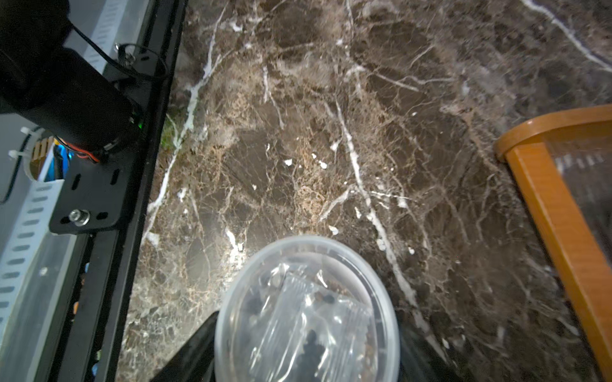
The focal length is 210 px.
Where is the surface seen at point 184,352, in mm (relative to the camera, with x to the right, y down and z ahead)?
(-38, 46, 67)

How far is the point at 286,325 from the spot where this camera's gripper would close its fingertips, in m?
0.013

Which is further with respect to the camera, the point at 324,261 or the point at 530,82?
the point at 530,82

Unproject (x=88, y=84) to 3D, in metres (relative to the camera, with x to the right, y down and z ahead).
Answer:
(-0.177, -0.086, 0.177)

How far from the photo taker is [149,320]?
160 mm

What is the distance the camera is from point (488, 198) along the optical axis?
160 mm

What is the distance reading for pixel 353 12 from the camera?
248 mm

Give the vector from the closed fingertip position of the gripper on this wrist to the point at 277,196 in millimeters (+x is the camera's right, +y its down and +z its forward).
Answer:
(-22, -50, 86)

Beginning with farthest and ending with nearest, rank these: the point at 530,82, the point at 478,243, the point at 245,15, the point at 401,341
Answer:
the point at 245,15 > the point at 530,82 > the point at 478,243 > the point at 401,341

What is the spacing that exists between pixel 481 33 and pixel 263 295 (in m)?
0.300

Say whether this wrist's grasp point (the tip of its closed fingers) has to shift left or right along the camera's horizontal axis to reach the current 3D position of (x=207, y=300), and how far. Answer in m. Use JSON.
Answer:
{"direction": "left", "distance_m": 0.072}

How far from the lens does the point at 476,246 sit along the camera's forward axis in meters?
0.150

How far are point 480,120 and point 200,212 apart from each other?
25.1cm

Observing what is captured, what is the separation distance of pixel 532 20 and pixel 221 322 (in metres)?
0.355

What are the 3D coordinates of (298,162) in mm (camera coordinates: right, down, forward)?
(-4, -27, 190)

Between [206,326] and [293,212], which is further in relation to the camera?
[293,212]

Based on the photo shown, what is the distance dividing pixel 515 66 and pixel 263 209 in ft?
0.848

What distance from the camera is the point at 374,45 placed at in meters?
0.226

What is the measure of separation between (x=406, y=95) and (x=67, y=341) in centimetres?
34.1

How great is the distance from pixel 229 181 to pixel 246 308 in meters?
0.126

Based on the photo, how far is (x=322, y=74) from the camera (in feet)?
0.729

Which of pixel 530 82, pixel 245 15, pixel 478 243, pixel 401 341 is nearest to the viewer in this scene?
pixel 401 341

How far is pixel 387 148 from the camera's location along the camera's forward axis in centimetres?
18.4

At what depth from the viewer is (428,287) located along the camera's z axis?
14.5 centimetres

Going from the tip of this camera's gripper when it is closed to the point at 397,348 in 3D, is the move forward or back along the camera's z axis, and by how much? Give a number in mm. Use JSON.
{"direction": "back", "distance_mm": 20}

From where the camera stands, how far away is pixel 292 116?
208mm

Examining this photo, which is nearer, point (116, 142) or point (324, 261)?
point (324, 261)
